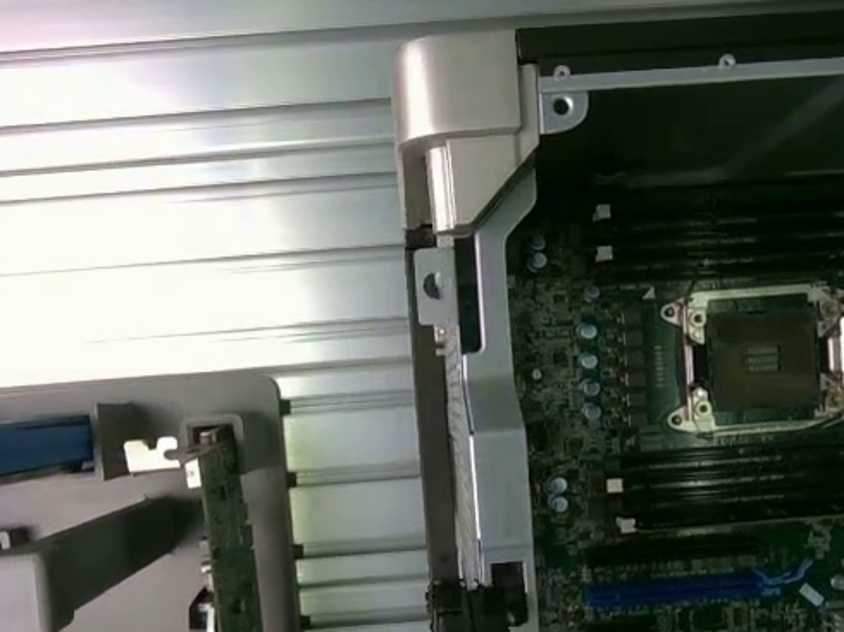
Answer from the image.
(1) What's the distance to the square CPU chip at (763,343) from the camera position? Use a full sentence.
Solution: The estimated depth of the square CPU chip at (763,343) from the camera is 34.7 centimeters.
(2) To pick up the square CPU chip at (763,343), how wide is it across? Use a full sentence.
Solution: The real width of the square CPU chip at (763,343) is roughly 5.8 centimeters.
